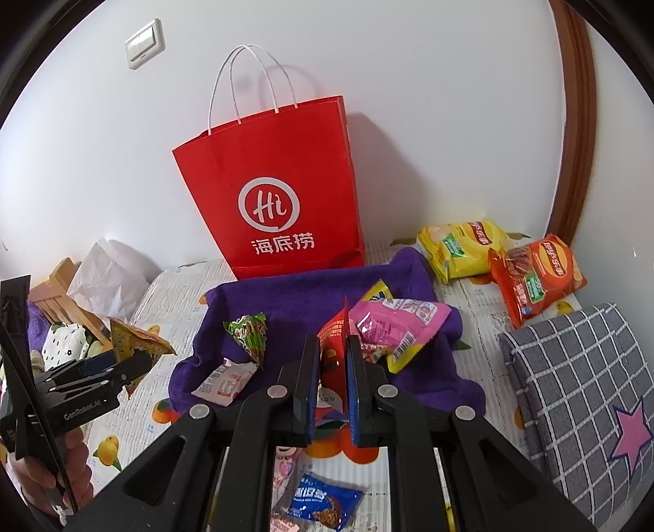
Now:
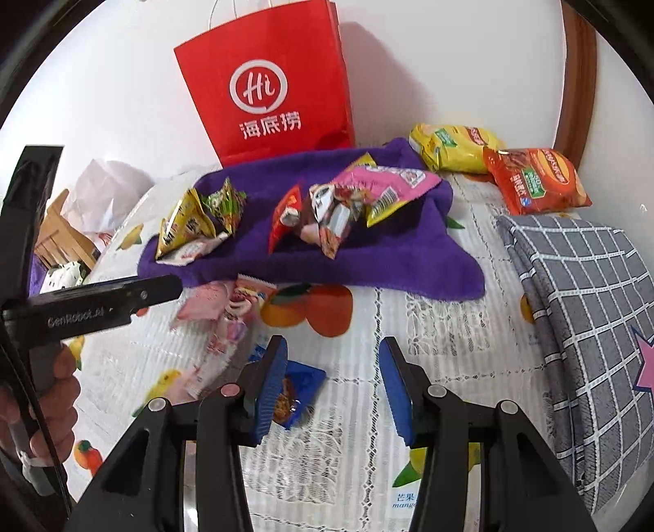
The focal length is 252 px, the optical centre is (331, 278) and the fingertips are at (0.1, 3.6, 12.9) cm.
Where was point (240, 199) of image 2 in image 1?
[262, 326]
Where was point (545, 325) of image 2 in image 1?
[533, 433]
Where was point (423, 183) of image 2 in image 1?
[436, 317]
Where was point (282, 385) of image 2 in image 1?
[329, 503]
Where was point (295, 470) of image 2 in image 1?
out of view
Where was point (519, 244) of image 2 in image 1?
[517, 364]
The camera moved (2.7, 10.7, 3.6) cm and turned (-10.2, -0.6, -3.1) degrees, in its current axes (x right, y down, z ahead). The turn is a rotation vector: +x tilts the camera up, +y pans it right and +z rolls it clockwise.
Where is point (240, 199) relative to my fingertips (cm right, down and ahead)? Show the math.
In image 1: (262, 326)
Lens distortion: too large to triangulate
Depth ≈ 30.0 cm
Right of the camera ≈ -11.8 cm
Down from the camera ≈ -10.3 cm
Offset = (right, down, depth) − fingertips = (-11.8, -10.3, 30.0) − (0.1, 3.6, 12.9) = (-11.9, -13.9, 17.1) cm
If I closed now, would that point be between the fingertips? no
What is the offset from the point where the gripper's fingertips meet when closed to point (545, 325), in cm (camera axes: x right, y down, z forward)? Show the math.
In image 1: (533, 433)
Lens distortion: too large to triangulate
Depth ≈ 16.0 cm
Right of the camera ≈ 18.8 cm
Down from the camera ≈ 4.2 cm
Offset = (right, down, depth) − fingertips = (18.8, 4.2, 16.0) − (0.1, 3.6, 12.9) = (18.7, 0.6, 3.1) cm
If I closed now, would that point be between the fingertips? no
